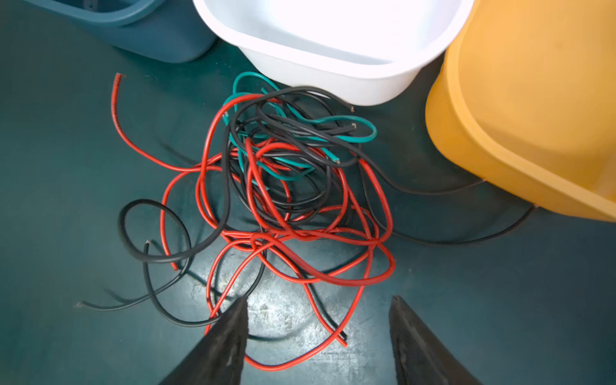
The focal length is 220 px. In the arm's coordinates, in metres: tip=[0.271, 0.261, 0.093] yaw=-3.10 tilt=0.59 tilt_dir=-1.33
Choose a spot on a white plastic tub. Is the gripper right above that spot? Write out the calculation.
White plastic tub: pixel (356, 48)
Where the gripper would land: (326, 275)
Offset right in the image ≈ 0.024 m
Offset up in the image ≈ 0.166 m
Image right, in the arm's axes = (cos(yaw), sin(yaw)) = (cos(-3.10), sin(-3.10)) = (-0.999, -0.042)
Image up, in the arm's axes = (-sin(yaw), cos(yaw)) = (0.042, -0.999)
Move = offset right · image right + offset up · image up = 0.024 · (-0.999, -0.042) + 0.166 · (0.042, -0.999) = (-0.017, -0.167) m
Target = tip + move = (0.271, 0.261) + (-0.017, -0.167) = (0.254, 0.094) m
Distance to move = √((-0.017)² + (-0.167)²) = 0.168 m
Lined up (within 0.02 m)? 0.168 ≥ 0.02, so no
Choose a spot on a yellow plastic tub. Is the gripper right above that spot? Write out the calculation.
Yellow plastic tub: pixel (520, 108)
Where the gripper would land: (326, 275)
Offset right in the image ≈ 0.147 m
Offset up in the image ≈ 0.112 m
Image right, in the arm's axes = (cos(yaw), sin(yaw)) = (cos(-3.10), sin(-3.10)) = (-0.999, -0.042)
Image up, in the arm's axes = (-sin(yaw), cos(yaw)) = (0.042, -0.999)
Move = offset right · image right + offset up · image up = 0.147 · (-0.999, -0.042) + 0.112 · (0.042, -0.999) = (-0.142, -0.118) m
Target = tip + move = (0.271, 0.261) + (-0.142, -0.118) = (0.129, 0.143) m
Distance to move = √((-0.142)² + (-0.118)²) = 0.185 m
Lined up (within 0.02 m)? 0.185 ≥ 0.02, so no
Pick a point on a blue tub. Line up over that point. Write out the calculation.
Blue tub: pixel (161, 29)
Where the gripper would land: (326, 275)
Offset right in the image ≈ -0.111 m
Offset up in the image ≈ 0.157 m
Image right, in the arm's axes = (cos(yaw), sin(yaw)) = (cos(-3.10), sin(-3.10)) = (-0.999, -0.042)
Image up, in the arm's axes = (-sin(yaw), cos(yaw)) = (0.042, -0.999)
Move = offset right · image right + offset up · image up = -0.111 · (-0.999, -0.042) + 0.157 · (0.042, -0.999) = (0.117, -0.152) m
Target = tip + move = (0.271, 0.261) + (0.117, -0.152) = (0.388, 0.109) m
Distance to move = √(0.117² + (-0.152)²) = 0.192 m
Lined up already (within 0.02 m)? 0.192 ≥ 0.02, so no
